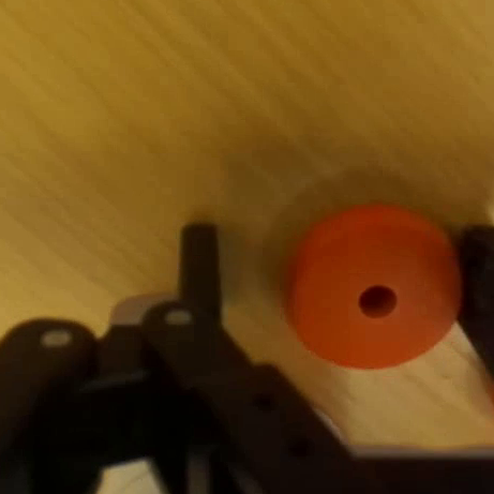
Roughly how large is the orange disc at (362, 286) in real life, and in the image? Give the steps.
Real size ≈ 3.4 cm
Opposite edges: (288, 286), (460, 286)
Size in pixels = 460 - 288 = 172 px
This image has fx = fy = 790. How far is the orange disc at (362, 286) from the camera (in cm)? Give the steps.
Depth = focal length · real size / size in pixels = 790 · 3.4 / 172 = 15.6 cm
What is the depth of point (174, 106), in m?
0.154
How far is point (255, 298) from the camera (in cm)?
17.2
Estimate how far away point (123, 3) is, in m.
0.146
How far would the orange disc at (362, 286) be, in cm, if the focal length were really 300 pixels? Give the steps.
Depth = focal length · real size / size in pixels = 300 · 3.4 / 172 = 5.9 cm
